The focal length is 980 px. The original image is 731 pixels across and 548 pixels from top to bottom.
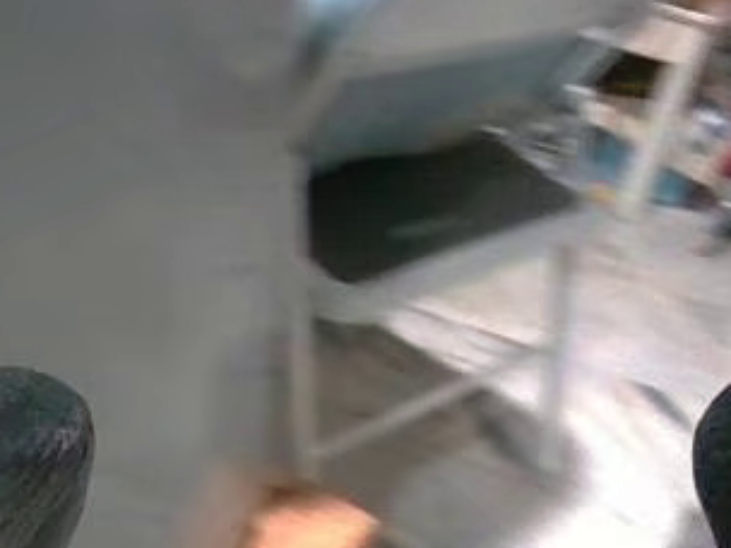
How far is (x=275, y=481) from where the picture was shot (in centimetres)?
88.2

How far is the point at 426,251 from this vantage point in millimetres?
929

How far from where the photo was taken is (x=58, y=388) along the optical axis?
0.097m

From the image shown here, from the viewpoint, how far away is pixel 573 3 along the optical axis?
2.982ft

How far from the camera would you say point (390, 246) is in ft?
3.025

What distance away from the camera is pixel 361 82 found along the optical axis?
0.835 metres

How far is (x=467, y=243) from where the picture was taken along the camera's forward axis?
3.134 ft

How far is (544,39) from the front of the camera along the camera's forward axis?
0.938 metres

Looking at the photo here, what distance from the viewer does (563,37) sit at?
0.962 m
